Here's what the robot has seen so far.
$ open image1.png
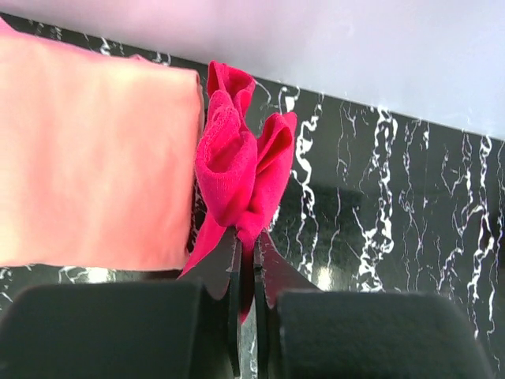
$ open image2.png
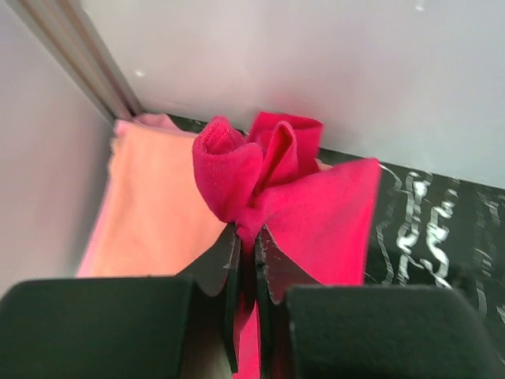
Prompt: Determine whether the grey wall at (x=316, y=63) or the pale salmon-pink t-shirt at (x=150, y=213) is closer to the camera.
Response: grey wall

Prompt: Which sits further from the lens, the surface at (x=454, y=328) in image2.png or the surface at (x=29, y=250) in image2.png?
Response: surface at (x=29, y=250) in image2.png

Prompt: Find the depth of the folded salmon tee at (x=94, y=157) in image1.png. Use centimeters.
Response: 29.3

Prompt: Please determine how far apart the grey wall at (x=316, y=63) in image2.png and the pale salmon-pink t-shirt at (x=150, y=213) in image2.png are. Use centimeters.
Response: 20.6

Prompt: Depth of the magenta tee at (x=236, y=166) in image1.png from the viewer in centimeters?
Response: 12.7

